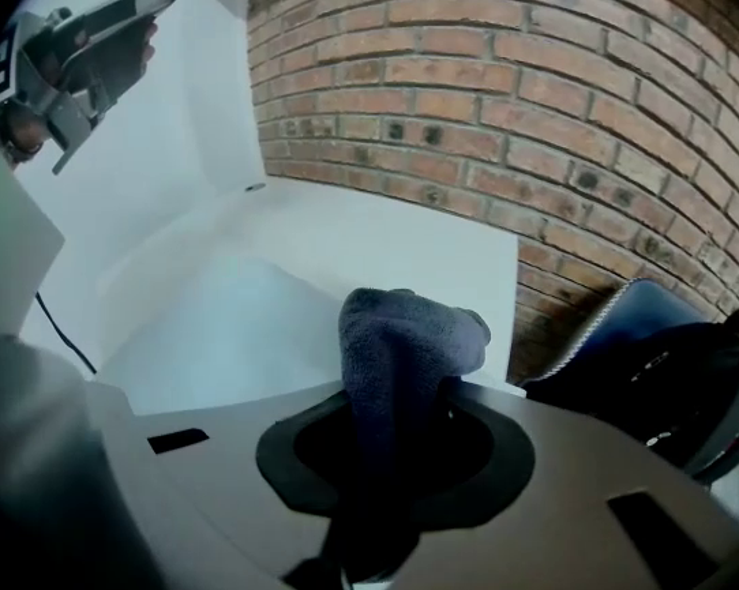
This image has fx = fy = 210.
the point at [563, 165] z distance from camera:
21.1 centimeters
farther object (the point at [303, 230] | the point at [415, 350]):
The point at [303, 230]
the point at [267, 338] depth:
21.4 centimeters
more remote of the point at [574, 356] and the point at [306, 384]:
The point at [574, 356]
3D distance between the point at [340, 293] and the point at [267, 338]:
9.7 centimeters
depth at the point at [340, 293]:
25.4 centimeters
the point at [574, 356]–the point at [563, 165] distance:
32.3 centimeters
